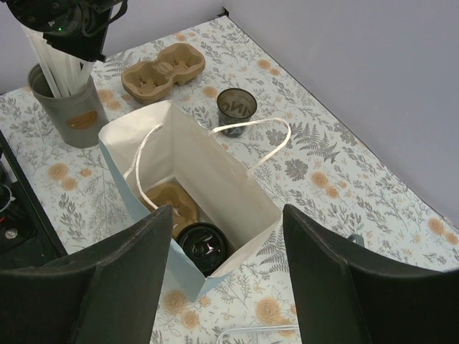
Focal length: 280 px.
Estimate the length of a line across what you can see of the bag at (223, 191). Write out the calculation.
Physical size ~ 22.3 cm
Opposite edges: (160, 102), (261, 244)
Apparent size = sqrt((261 - 160)**2 + (244 - 102)**2) = 174 px
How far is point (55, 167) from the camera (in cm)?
58.8
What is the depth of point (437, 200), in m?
0.665
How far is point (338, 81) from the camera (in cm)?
72.3
